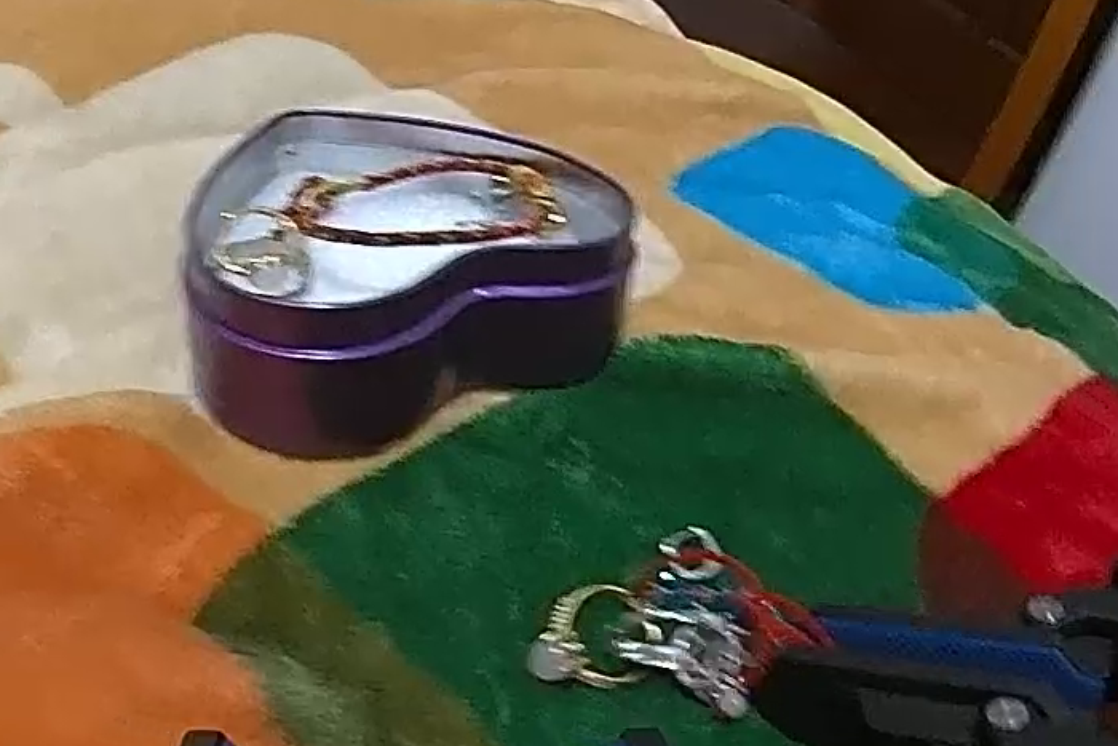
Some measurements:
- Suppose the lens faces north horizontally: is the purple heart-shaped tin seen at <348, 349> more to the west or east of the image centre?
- west
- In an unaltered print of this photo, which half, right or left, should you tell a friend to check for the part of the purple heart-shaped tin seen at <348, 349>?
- left
